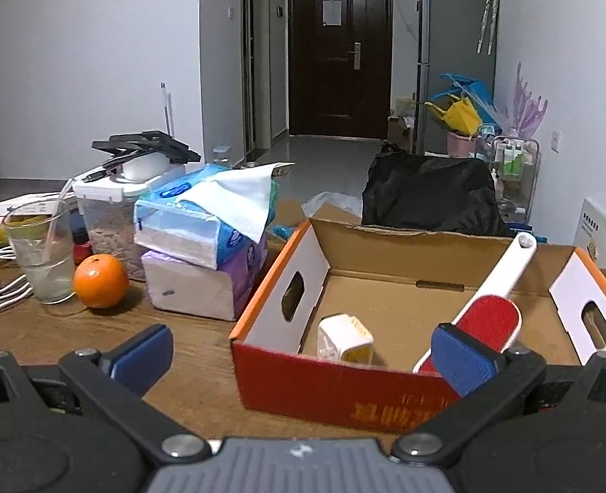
What's the range from the camera to pixel <152, 68> (cm)?
The depth is 249.3 cm.
Which is the closer of the two, pixel <78, 244> or pixel <316, 411>?
pixel <316, 411>
What's the distance from my viewpoint to pixel <81, 185> (cm)?
42.7 cm or so.
am i right that pixel <574, 375> is further from camera than pixel <44, 177>
no
